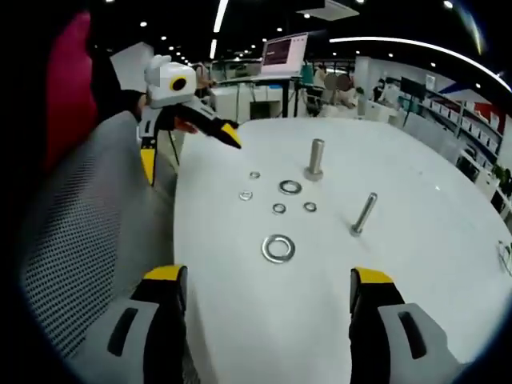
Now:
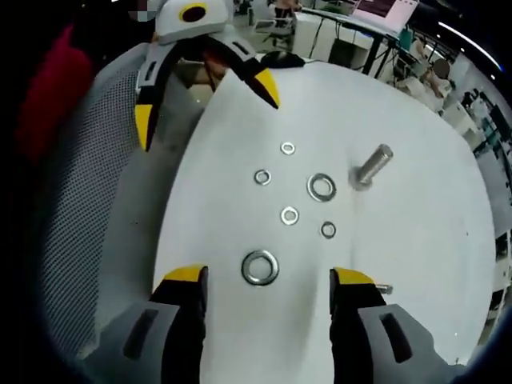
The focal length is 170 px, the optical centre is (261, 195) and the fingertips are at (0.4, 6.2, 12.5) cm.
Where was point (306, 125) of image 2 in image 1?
[260, 158]
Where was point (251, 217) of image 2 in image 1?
[250, 218]
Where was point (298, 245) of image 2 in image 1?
[294, 222]
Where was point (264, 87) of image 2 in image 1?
[229, 135]
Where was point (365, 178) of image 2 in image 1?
[315, 168]
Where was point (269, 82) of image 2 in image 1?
[231, 131]
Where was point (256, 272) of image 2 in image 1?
[275, 251]
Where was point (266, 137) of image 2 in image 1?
[235, 172]
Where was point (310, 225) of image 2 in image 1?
[295, 208]
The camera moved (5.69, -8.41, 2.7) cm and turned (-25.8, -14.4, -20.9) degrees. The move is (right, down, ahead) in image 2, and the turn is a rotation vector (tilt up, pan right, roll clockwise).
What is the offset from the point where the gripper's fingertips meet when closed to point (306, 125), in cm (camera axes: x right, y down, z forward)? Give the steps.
In image 1: (260, 158)
Lens distortion: too large to triangulate
Estimated depth ≈ 23.2 cm
Right of the camera ≈ 6.8 cm
Down from the camera ≈ -10.6 cm
From the fingertips = (right, down, depth) - fingertips = (6.8, -10.6, 23.2) - (0.4, 6.2, 12.5) = (6.4, -16.8, 10.7) cm
If I closed now, would that point be between the fingertips? no
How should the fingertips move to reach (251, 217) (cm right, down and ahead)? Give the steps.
In image 1: (250, 218)
Lens distortion: small
With the camera's turn undone = (250, 218) rotated by (25.8, 14.4, 20.9) degrees = (300, 143)
Disparity in y = 143 - 217 = -74 px
Pixels from centre = 143 - 195 = -52 px
Depth = (focal length · move down - pixels from centre · move ahead) / disparity = (170 · (-8.41) - (-52) · 2.7) / (-74) = (-1429.7 - (-140.4)) / (-74) = -1289.3 / (-74) = 17.4 cm
Right of the camera = (x - centre x) · depth / focal length = (251 - 261) · 17.4 / 170 = -1.0 cm
Down from the camera = (y - centre y) · depth / focal length = (217 - 195) · 17.4 / 170 = 2.3 cm
From the fingertips = (right, down, depth) - fingertips = (-1.0, 2.3, 17.4) - (0.4, 6.2, 12.5) = (-1.4, -3.9, 4.9) cm
If I closed now, would that point be between the fingertips? no
